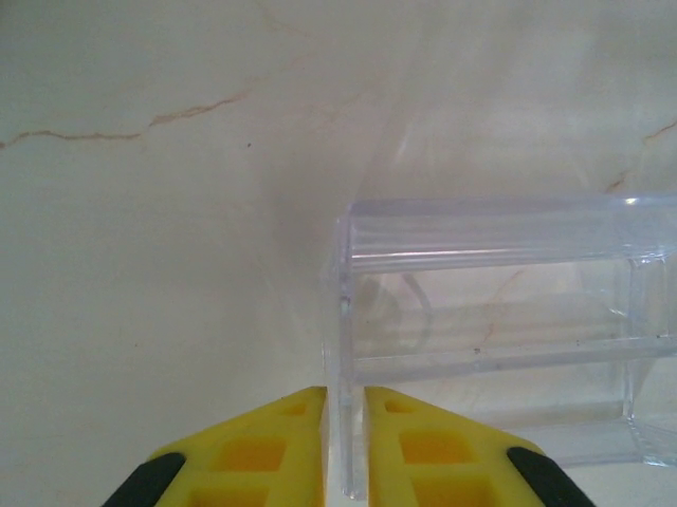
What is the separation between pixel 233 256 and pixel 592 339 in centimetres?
12.2

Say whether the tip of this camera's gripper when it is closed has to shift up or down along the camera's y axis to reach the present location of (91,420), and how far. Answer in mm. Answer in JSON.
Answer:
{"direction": "down", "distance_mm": 19}

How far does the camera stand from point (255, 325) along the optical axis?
0.427 feet

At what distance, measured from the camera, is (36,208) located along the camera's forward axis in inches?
4.72

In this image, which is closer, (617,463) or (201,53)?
(201,53)

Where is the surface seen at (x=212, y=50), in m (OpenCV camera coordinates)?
(-0.036, -0.058, 0.117)

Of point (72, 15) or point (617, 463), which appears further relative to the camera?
point (617, 463)

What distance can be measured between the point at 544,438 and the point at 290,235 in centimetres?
11.3

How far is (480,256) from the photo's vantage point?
0.132 m

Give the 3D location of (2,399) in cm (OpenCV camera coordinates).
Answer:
(-10.4, 4.6, 12.8)

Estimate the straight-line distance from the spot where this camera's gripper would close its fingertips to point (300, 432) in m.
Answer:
0.025

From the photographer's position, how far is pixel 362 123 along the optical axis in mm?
124

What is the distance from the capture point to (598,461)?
14.7cm

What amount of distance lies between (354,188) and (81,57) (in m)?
0.085

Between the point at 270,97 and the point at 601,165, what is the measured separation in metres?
0.106

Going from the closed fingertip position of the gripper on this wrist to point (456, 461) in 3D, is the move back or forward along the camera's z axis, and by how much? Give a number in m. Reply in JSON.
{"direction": "back", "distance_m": 0.023}

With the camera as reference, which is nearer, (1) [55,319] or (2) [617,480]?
(1) [55,319]

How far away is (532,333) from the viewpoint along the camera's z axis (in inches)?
5.43

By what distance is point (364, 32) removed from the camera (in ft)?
0.394

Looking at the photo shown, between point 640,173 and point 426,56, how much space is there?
0.259 ft

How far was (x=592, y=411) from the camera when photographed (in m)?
0.144

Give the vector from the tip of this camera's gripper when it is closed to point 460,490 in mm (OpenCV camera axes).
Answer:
(16, -1, -35)

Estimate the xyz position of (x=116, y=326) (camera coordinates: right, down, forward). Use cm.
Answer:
(-6.8, 2.3, 12.7)

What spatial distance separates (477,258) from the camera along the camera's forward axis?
0.132m

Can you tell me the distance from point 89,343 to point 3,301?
1.08 inches
